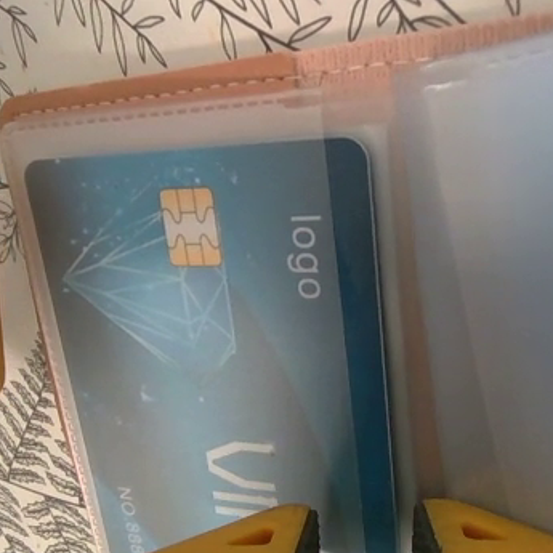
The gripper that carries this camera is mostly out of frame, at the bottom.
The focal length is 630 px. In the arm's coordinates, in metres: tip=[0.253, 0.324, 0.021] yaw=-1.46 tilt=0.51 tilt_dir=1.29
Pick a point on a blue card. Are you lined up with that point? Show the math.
Blue card: pixel (217, 353)
Spot straight below the gripper: (372, 528)
Gap right in the image ≈ -0.024 m
Gap up in the image ≈ 0.025 m
Image right, in the arm's axes = (cos(yaw), sin(yaw)) = (cos(-1.46), sin(-1.46)) = (0.111, -0.994)
Image up, in the arm's axes = (-sin(yaw), cos(yaw)) = (0.994, 0.111)
Move = gap right × image right + gap up × image up = -0.024 × (0.111, -0.994) + 0.025 × (0.994, 0.111) = (0.022, 0.027) m
New position = tip + move = (0.253, 0.324) + (0.022, 0.027) = (0.275, 0.351) m
Length of the move = √(0.022² + 0.027²) = 0.035 m
Lined up (within 0.02 m)? 0.035 ≥ 0.02, so no
